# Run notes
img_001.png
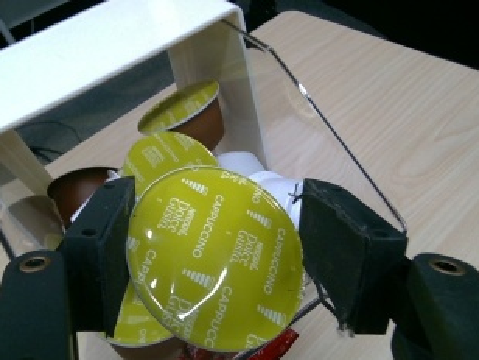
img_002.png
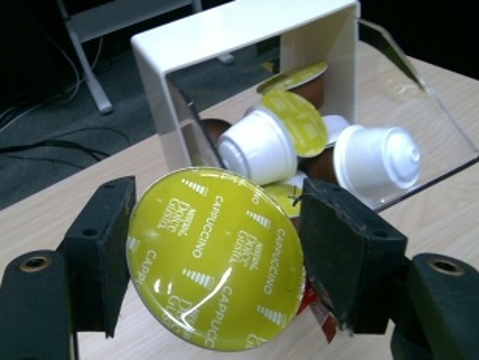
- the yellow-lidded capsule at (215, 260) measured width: 49mm
